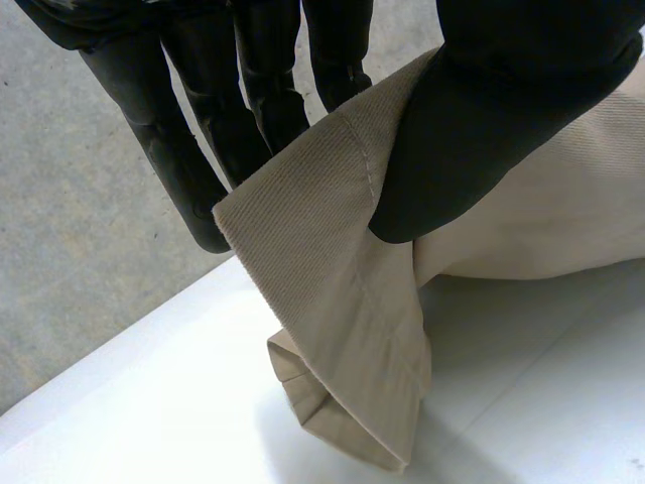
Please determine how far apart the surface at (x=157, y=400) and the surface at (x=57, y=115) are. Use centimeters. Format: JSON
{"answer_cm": 43.2}
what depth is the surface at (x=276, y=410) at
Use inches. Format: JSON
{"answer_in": 11.7}
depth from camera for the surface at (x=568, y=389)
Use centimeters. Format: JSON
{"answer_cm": 21.1}
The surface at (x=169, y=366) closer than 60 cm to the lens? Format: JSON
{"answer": true}
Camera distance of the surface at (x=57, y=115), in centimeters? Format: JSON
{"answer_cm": 55.8}
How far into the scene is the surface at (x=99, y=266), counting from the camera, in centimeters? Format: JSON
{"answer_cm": 61.2}
